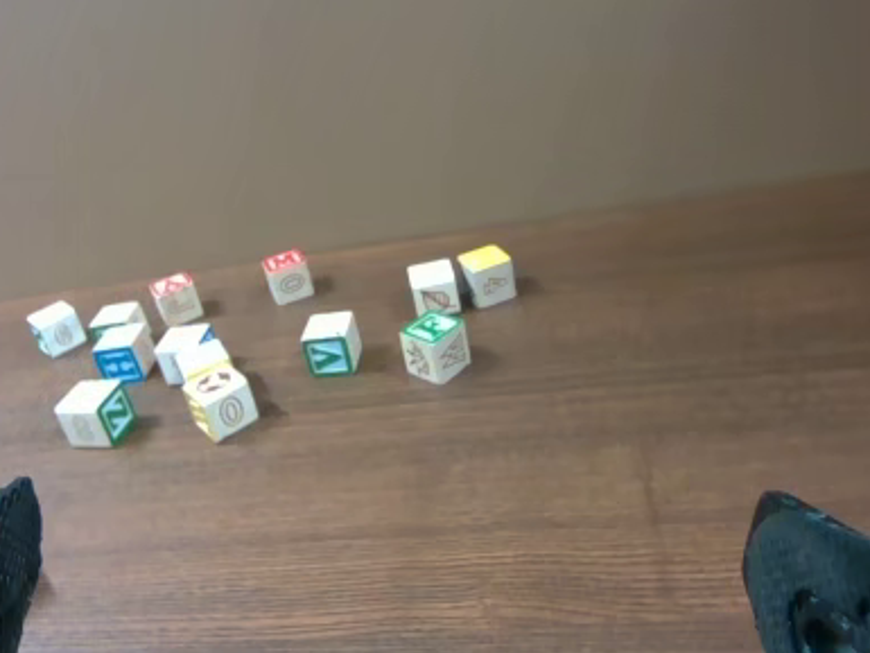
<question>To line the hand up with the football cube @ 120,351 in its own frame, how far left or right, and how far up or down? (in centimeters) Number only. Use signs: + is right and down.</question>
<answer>[-18.9, 19.5]</answer>
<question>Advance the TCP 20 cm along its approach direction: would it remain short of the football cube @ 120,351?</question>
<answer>yes</answer>
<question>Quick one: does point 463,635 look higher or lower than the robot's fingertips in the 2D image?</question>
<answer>lower</answer>
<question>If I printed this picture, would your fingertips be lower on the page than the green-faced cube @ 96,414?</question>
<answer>yes</answer>
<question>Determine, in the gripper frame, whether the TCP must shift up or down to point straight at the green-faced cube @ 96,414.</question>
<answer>down</answer>
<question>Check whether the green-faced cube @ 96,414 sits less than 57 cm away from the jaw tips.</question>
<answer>yes</answer>
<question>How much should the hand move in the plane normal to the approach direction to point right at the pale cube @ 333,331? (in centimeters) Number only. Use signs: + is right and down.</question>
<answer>[-4.0, 16.3]</answer>
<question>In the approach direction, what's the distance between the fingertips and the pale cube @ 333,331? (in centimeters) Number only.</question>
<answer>33.2</answer>
